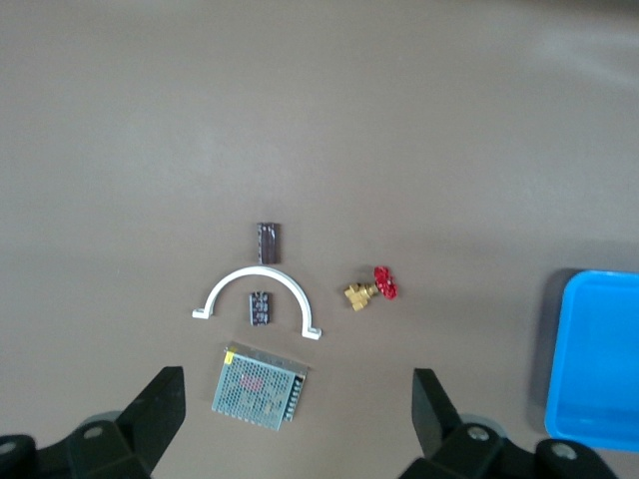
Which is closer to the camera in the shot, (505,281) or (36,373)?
(505,281)

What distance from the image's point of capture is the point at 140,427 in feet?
0.383

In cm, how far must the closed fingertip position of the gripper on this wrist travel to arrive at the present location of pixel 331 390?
48.6

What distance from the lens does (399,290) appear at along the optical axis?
59.2cm

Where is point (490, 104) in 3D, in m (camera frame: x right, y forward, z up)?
(0.242, 0.555, 0.201)

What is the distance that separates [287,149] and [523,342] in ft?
1.530

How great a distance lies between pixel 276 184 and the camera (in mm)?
587

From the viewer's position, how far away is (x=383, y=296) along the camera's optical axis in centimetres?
59.5

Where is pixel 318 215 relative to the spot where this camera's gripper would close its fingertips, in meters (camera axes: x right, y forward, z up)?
(0.003, 0.424, 0.106)

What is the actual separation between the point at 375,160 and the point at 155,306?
41.8 centimetres

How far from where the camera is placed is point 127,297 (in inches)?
24.48

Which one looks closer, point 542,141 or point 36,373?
point 542,141

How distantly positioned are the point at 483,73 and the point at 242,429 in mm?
666

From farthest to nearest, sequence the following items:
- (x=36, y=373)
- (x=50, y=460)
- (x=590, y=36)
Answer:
(x=36, y=373) > (x=590, y=36) > (x=50, y=460)

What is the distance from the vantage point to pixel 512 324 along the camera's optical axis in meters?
0.588

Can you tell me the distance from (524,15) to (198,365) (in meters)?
0.717

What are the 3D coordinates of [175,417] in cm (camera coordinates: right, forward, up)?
(-5.4, 14.2, -6.4)

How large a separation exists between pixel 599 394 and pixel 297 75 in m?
0.666

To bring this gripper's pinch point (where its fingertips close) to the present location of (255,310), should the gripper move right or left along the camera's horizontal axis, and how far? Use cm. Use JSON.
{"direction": "left", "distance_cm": 9.1}

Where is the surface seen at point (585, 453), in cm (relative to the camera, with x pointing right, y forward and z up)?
(6.5, 9.4, -5.2)

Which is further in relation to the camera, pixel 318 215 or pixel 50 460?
pixel 318 215

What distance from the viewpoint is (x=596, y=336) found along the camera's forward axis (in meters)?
0.578

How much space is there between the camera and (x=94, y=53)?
1.908 feet

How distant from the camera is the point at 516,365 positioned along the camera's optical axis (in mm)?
594

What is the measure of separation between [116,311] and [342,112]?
479 millimetres

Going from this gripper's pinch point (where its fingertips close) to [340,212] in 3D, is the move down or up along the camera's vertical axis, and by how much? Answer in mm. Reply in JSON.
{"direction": "up", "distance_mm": 110}

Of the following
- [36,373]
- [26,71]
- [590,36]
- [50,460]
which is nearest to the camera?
[50,460]
